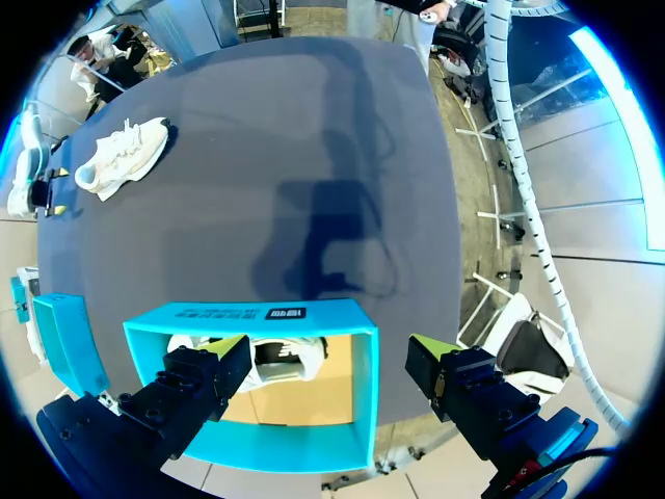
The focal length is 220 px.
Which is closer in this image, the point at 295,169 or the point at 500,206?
the point at 295,169

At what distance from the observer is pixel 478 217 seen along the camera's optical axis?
123.5 centimetres

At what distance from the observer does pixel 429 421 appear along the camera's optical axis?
1235 millimetres

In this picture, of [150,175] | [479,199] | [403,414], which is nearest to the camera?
[150,175]

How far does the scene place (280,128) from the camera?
14.09 inches

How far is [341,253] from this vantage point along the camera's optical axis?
14.73 inches

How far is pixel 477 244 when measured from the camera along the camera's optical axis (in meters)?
1.242

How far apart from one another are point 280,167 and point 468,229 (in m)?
1.313

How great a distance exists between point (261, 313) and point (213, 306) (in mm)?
107

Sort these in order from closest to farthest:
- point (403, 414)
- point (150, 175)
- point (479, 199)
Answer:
point (150, 175) < point (403, 414) < point (479, 199)

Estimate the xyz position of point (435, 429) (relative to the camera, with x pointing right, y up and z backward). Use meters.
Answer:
(0.884, -1.476, -1.249)

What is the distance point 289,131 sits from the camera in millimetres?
360

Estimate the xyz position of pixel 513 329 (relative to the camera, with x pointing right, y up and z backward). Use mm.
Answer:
(968, -394, -813)

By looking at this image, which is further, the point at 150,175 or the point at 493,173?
the point at 493,173

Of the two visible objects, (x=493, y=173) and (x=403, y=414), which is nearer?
(x=403, y=414)

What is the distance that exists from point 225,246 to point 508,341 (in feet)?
4.194

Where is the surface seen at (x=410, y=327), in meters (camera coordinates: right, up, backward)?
(0.155, -0.142, -0.390)

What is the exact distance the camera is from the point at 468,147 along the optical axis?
1.213 metres

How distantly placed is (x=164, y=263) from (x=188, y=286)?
0.242 feet

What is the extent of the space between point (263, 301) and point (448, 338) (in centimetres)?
38.3

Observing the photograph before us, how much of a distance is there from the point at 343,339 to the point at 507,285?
5.294 feet

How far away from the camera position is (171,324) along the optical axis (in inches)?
9.04

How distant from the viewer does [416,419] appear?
1219 mm
